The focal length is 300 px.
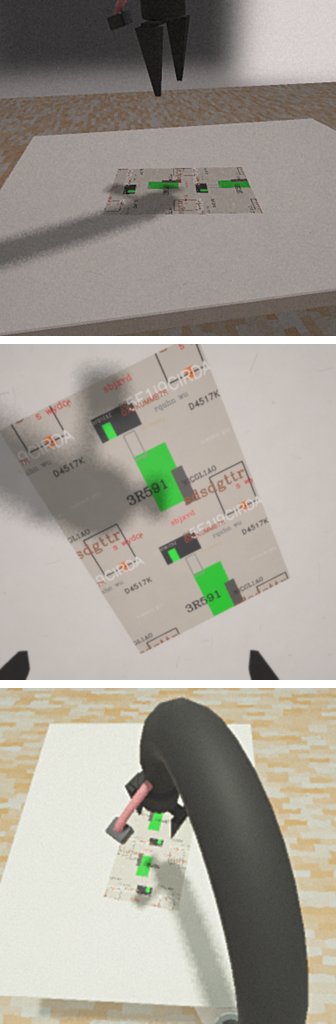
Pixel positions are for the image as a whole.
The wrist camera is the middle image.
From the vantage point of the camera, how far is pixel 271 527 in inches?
13.99

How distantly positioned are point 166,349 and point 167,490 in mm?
138

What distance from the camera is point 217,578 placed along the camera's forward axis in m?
0.363

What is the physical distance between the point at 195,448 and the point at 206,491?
0.160ft

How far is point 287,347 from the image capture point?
304 mm

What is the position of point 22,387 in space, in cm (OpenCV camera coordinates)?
(-13.5, -11.5, 28.1)

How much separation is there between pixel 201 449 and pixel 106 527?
13.2cm

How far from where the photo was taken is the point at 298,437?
33.1 centimetres

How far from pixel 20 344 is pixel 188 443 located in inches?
6.97

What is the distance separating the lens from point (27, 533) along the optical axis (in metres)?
0.317

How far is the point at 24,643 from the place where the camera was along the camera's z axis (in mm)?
351

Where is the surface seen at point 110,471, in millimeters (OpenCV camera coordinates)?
(-59, -41, 312)

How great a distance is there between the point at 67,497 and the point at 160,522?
0.101 metres

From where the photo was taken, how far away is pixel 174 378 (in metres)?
0.297

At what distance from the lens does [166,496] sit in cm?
32.8

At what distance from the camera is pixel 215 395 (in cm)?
30.7

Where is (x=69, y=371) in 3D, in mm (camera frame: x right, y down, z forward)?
(-92, -131, 283)
